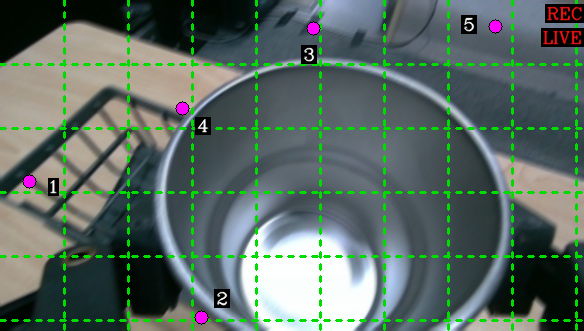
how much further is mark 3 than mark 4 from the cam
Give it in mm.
1233 mm

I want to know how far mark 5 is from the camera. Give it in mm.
1591 mm

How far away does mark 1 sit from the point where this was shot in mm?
173 mm

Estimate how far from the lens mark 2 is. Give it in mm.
219 mm

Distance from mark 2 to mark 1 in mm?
142 mm

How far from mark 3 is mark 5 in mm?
977 mm

